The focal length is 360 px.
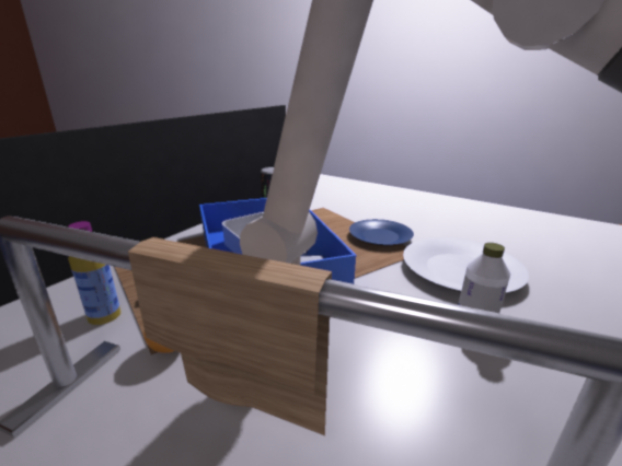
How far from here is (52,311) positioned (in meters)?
0.432

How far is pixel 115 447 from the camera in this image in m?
0.401

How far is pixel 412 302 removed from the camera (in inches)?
9.79

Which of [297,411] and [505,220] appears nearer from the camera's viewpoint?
[297,411]

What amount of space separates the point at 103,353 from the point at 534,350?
0.544 m

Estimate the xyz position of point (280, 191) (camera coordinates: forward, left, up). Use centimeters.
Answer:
(43.0, 3.6, 4.8)

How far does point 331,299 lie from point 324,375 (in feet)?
0.361

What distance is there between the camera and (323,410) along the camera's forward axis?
0.351 meters

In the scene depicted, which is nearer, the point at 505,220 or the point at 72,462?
the point at 72,462

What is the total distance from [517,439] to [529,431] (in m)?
0.022

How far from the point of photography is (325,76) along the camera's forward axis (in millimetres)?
360

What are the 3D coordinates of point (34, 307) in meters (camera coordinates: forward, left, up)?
(0.413, 0.326, -0.088)

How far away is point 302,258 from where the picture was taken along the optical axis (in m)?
0.763

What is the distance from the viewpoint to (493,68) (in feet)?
8.123

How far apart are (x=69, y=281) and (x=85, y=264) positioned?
0.227 metres

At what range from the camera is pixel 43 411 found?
1.430 feet

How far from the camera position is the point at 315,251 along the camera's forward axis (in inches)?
33.73

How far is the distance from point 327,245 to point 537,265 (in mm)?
466

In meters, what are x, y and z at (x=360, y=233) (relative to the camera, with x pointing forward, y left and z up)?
(0.946, -0.129, -0.002)

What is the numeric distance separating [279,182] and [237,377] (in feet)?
0.731
